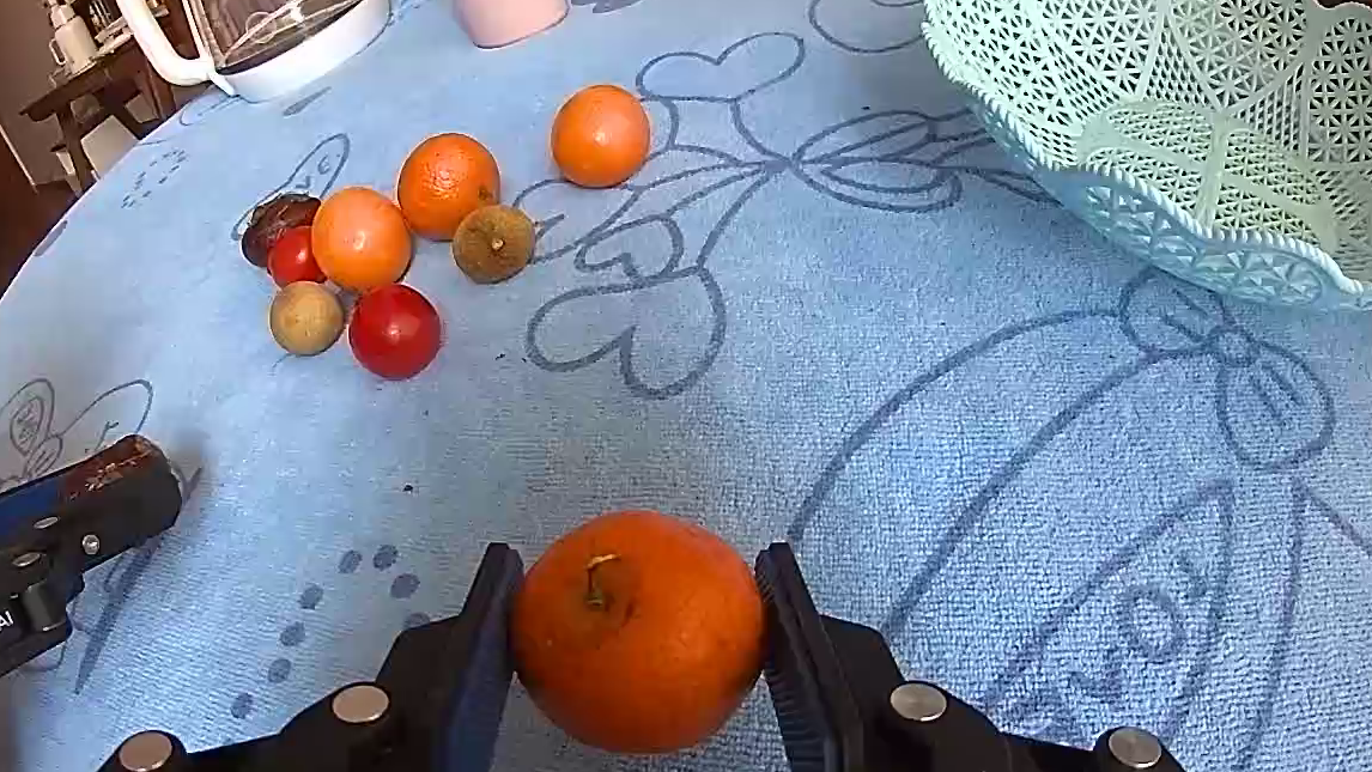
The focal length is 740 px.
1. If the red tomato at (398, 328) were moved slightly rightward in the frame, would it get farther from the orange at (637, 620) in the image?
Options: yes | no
no
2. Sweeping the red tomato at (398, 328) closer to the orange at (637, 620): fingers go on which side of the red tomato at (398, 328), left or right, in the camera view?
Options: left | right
left
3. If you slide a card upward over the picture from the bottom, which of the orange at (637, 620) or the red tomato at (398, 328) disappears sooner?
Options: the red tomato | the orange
the orange
